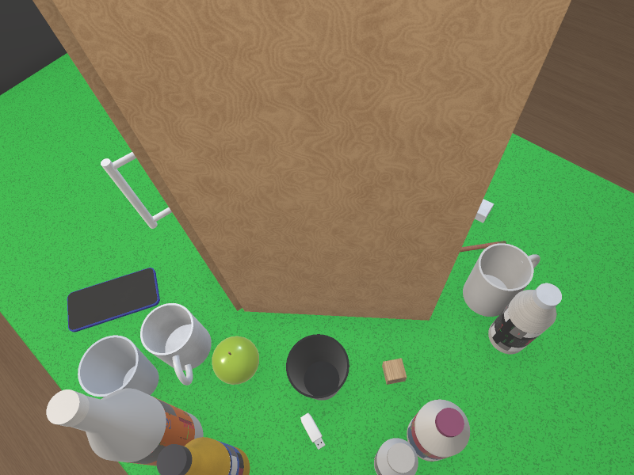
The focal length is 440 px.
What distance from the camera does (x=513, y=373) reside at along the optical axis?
0.671m

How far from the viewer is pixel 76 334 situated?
754mm

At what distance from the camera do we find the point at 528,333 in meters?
0.598

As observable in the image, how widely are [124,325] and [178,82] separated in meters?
0.557

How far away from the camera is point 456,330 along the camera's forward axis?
710mm

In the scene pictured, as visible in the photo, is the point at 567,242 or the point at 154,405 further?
the point at 567,242

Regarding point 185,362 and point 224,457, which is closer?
point 224,457

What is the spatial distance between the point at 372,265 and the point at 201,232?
0.703ft

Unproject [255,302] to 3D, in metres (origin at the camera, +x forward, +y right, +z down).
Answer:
(0.712, -0.099, 0.106)

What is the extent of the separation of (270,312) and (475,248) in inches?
14.70

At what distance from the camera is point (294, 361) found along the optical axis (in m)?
0.635

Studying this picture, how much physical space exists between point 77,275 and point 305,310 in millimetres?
434

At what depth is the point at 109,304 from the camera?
0.769 m

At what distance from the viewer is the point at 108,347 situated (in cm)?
64.9

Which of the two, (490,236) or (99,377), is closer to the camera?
(99,377)

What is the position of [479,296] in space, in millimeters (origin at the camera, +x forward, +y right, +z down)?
(678, 249, 91)

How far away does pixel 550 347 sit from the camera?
0.686 meters
